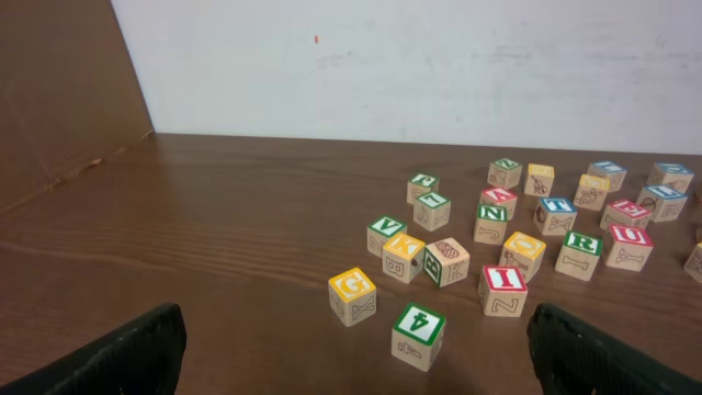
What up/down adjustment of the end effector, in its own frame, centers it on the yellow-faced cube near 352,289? Down by 12.1 centimetres
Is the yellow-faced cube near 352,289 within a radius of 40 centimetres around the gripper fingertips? Yep
